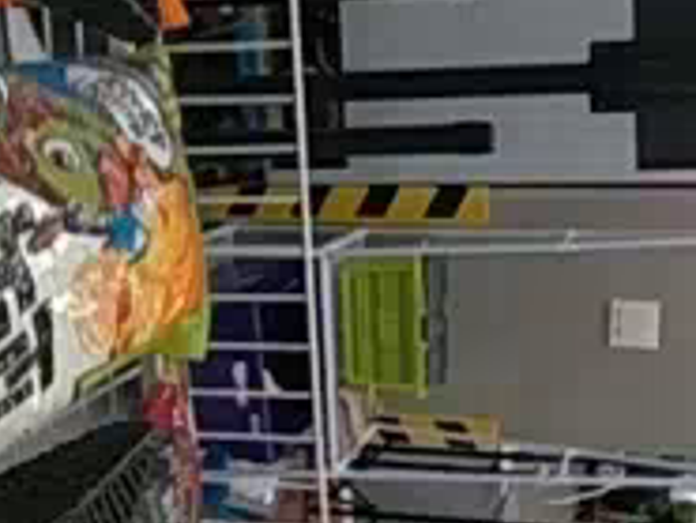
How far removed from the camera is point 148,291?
0.362m

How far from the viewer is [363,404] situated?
201.9cm

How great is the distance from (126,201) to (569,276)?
6.057 ft

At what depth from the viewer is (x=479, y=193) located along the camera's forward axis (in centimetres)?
208.6

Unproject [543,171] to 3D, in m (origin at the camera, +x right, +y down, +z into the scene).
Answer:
(0.509, -0.234, 2.058)

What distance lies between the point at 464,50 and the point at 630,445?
112.4 centimetres

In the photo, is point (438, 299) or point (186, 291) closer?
point (186, 291)

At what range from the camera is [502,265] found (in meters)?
2.125

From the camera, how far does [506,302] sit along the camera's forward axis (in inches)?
84.21

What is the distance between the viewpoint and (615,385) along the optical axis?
81.53 inches

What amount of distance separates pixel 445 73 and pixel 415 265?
60.3cm

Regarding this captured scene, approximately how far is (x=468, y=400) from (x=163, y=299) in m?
1.928

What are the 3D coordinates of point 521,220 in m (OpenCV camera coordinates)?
(0.456, -0.108, 2.094)

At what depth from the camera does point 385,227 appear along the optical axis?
85.69 inches

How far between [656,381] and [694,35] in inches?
43.24

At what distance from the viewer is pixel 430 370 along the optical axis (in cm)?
191.8

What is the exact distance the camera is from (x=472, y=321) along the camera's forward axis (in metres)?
2.179

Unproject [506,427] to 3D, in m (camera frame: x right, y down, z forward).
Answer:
(0.435, 0.451, 2.200)

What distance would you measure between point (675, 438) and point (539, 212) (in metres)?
0.687
